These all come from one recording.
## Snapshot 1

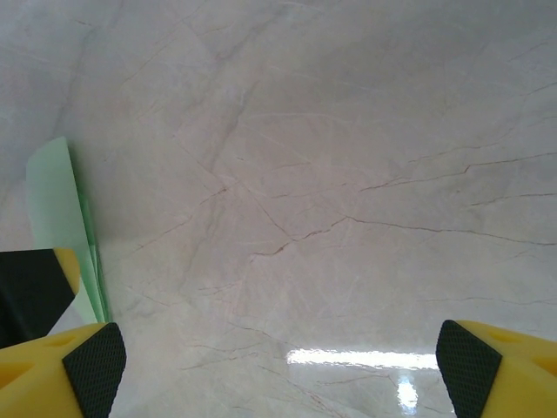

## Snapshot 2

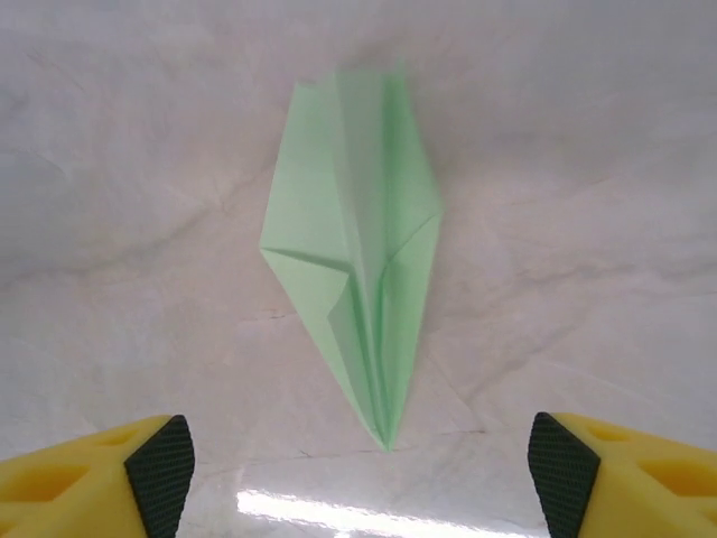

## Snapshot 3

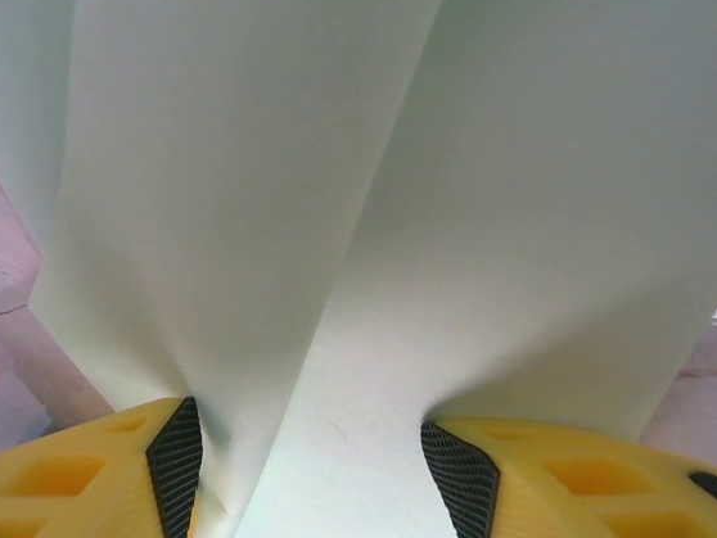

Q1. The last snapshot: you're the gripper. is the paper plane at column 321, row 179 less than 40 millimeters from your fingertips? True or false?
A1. false

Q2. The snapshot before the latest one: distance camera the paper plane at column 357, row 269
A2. 245 millimeters

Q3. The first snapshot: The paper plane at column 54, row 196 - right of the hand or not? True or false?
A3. false

